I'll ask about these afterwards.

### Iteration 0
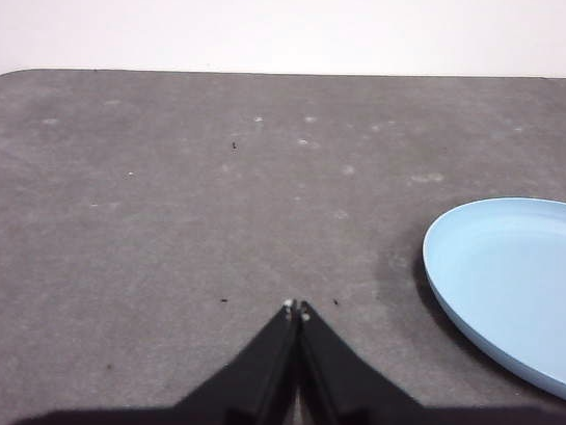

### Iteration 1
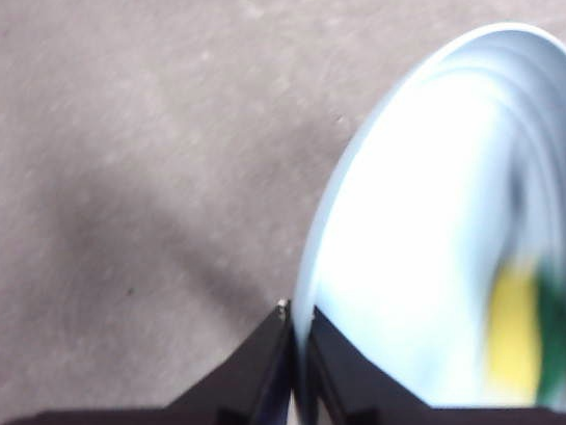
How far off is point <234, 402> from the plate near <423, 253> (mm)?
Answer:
Approximately 115 mm.
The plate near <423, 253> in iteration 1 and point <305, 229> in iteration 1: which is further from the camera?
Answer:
Point <305, 229> in iteration 1.
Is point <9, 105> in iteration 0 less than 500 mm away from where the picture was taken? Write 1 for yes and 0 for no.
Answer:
0
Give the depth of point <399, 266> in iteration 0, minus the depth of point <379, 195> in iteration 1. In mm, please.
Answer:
189 mm.
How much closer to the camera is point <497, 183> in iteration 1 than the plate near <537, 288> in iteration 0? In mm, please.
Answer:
127 mm.
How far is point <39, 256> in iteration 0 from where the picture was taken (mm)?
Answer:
Approximately 344 mm.
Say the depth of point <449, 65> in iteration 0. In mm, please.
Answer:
Approximately 770 mm.
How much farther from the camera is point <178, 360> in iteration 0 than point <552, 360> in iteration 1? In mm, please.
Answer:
62 mm.
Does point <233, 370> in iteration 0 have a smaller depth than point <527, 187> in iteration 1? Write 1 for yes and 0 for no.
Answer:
1
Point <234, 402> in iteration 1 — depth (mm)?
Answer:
Approximately 80 mm.
